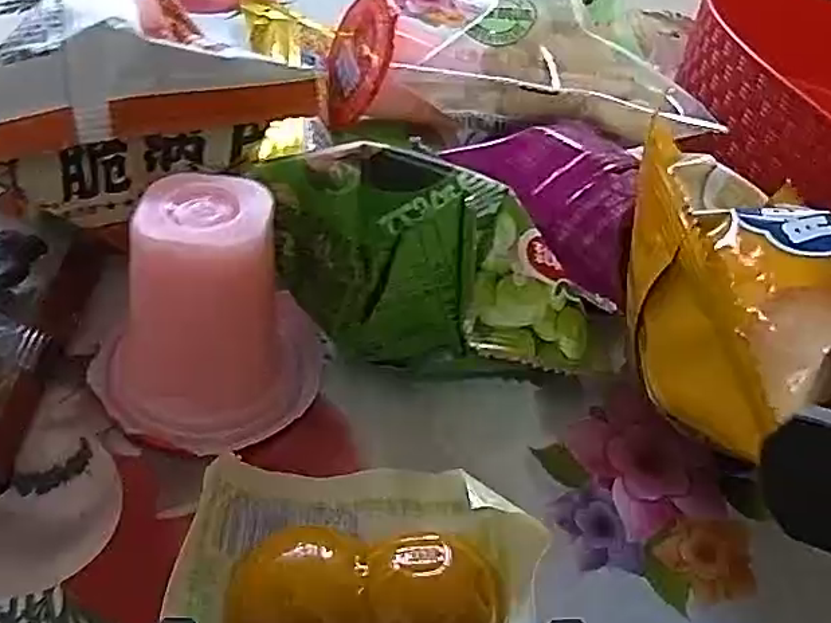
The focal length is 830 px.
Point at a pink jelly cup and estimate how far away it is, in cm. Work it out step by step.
Pixel: (208, 364)
Endpoints: (184, 451), (257, 182)
Size in the image = √((257 - 184)² + (451 - 182)²) = 279 px
Actual size ≈ 5.3 cm
Depth = focal length · actual size / size in the image = 830 · 5.3 / 279 = 15.8 cm
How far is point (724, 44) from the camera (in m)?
0.219
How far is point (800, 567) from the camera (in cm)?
16.1
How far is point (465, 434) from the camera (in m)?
0.171
